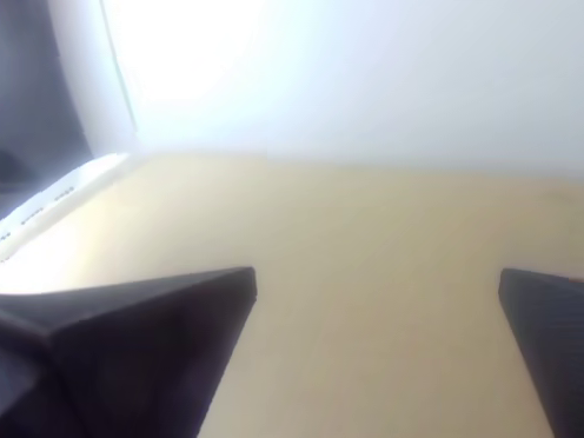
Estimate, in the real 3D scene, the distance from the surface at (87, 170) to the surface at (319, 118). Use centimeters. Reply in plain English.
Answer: That's roughly 83.3 centimeters.
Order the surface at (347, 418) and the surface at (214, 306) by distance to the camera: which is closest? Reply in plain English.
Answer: The surface at (214, 306) is closer to the camera.
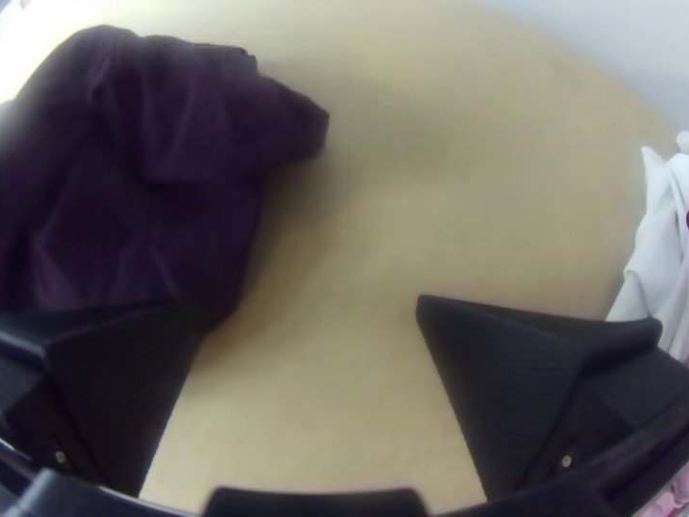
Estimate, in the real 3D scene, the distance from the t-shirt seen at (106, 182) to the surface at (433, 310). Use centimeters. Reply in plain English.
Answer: That's roughly 12.1 centimeters.
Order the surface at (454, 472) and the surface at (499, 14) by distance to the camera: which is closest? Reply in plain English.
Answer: The surface at (454, 472) is closer to the camera.
